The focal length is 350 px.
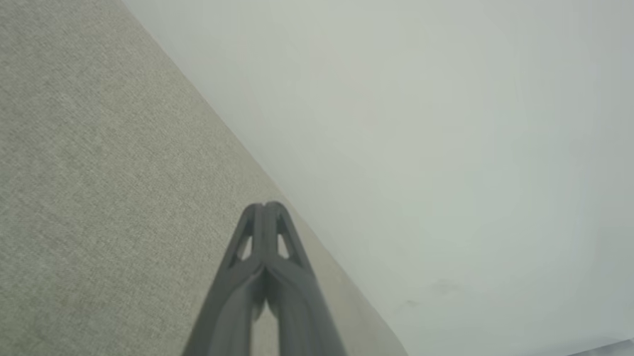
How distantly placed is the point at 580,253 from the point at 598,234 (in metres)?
0.061

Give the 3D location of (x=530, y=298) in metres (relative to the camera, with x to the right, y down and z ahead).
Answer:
(0.549, 0.310, 0.934)

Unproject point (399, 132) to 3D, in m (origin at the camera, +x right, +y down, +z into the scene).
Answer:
(0.143, -0.081, 0.634)

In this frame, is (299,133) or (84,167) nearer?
(84,167)

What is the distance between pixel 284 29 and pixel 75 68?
14.07 inches

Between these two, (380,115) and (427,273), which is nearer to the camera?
(380,115)

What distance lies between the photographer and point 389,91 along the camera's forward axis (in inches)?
23.22

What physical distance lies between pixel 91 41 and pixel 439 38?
474mm

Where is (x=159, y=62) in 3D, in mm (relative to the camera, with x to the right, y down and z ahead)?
(-155, -114, 333)

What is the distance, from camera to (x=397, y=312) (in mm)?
947

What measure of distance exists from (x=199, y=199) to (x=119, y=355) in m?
0.134

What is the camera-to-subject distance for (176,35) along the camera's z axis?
0.514m

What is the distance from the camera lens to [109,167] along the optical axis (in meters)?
0.203

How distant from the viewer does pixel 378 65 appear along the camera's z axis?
1.848ft

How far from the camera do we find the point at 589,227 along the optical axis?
2.622 feet

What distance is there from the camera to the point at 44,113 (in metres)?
0.177

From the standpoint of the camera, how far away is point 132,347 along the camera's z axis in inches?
6.49

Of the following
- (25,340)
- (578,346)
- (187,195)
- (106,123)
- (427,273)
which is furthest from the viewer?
(578,346)

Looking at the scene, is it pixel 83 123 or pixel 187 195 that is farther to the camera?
pixel 187 195

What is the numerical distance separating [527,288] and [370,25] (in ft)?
2.539

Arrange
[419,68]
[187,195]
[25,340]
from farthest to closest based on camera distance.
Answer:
[419,68], [187,195], [25,340]

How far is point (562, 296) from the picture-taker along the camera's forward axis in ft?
3.063

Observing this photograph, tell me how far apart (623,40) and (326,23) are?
1.515ft
